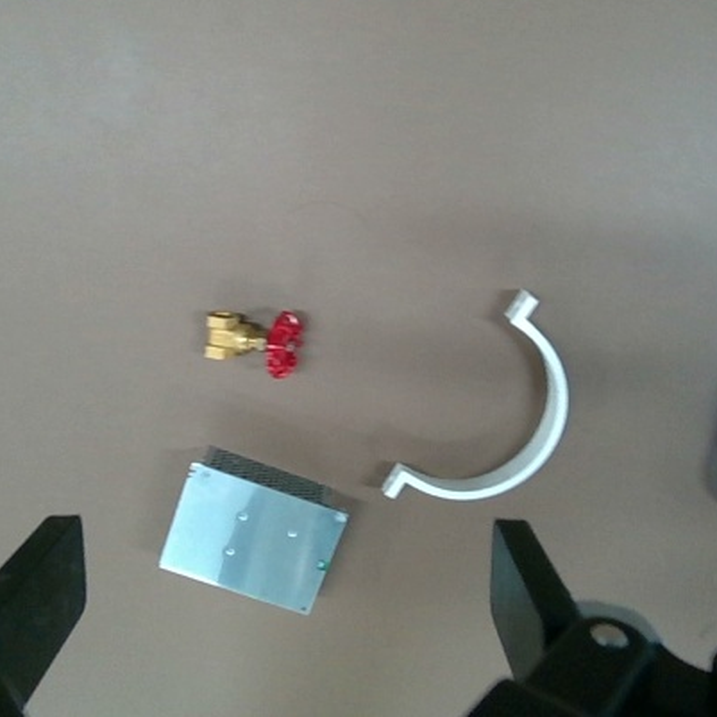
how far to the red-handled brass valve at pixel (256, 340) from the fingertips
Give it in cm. Approximately 37.6cm.
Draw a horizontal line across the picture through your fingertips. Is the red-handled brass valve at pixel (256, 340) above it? Yes.
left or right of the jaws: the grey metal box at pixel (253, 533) left
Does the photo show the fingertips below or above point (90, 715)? The fingertips appear above point (90, 715) in the photo.
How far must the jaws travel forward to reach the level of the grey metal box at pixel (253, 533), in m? 0.376m or so.
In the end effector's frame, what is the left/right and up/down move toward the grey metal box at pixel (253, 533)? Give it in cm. Move the gripper 5.3cm left and 16.2cm down.
